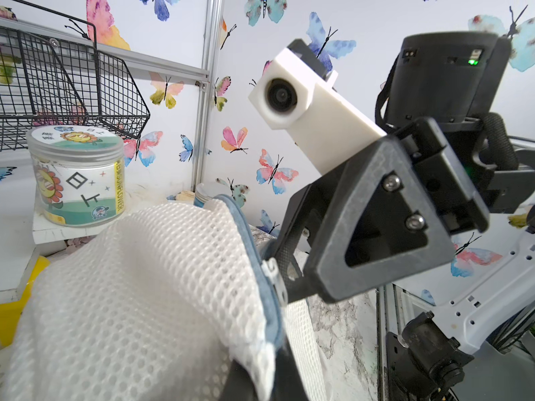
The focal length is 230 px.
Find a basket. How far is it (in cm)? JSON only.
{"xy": [16, 80], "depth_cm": 37.8}
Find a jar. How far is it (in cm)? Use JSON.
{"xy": [76, 154], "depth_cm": 22.4}
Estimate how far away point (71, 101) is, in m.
0.444
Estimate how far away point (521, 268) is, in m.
0.312
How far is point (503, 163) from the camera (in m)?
0.156
